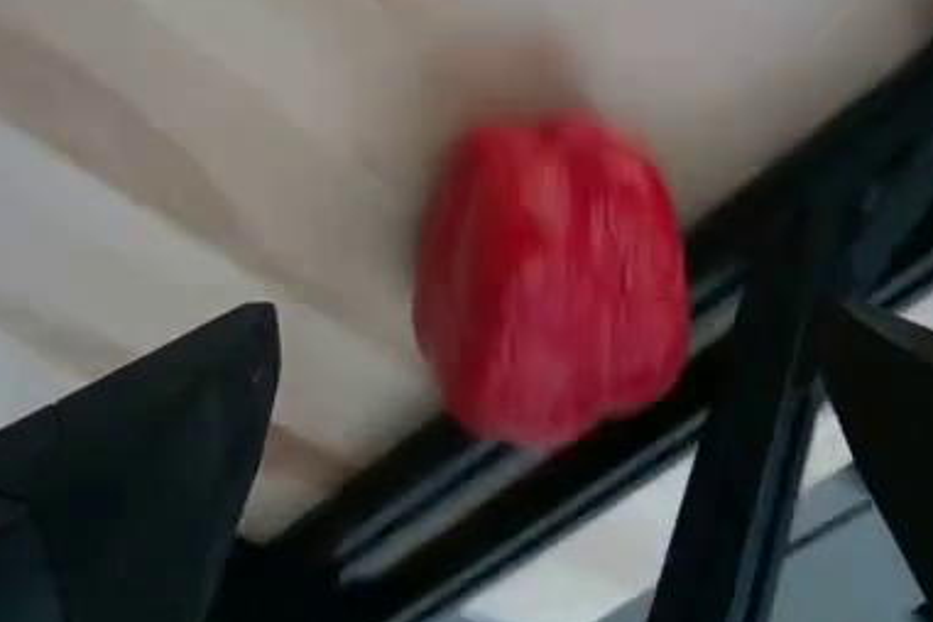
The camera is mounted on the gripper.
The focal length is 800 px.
The distance from the fingertips to the pepper is 7.9 cm.
